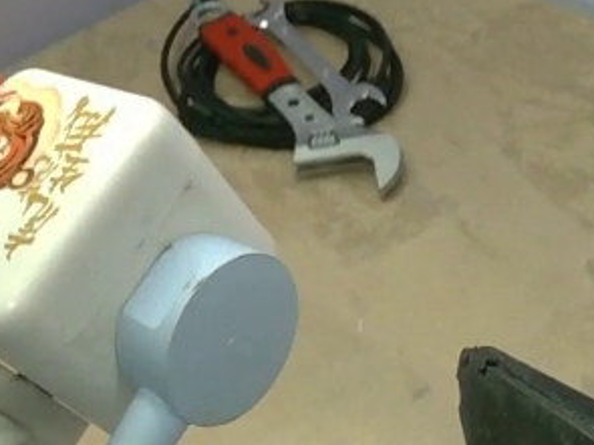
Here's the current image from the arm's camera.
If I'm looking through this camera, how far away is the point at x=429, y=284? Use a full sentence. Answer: Judging by eye, the point at x=429, y=284 is 49.5 cm from the camera.
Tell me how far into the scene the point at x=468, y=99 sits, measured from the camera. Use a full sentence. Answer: Relative to the camera, the point at x=468, y=99 sits at a depth of 61.2 cm.
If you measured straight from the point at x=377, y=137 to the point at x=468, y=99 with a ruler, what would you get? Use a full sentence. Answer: The point at x=377, y=137 and the point at x=468, y=99 are 8.7 cm apart.
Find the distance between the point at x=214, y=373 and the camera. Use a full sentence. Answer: The camera is separated from the point at x=214, y=373 by 16.7 cm.
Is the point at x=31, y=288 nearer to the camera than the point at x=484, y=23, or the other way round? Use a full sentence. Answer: For the point at x=484, y=23 versus the point at x=31, y=288, closer to the camera is the point at x=31, y=288.
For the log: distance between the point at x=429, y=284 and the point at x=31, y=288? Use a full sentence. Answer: The point at x=429, y=284 and the point at x=31, y=288 sit about 36.3 cm from each other.
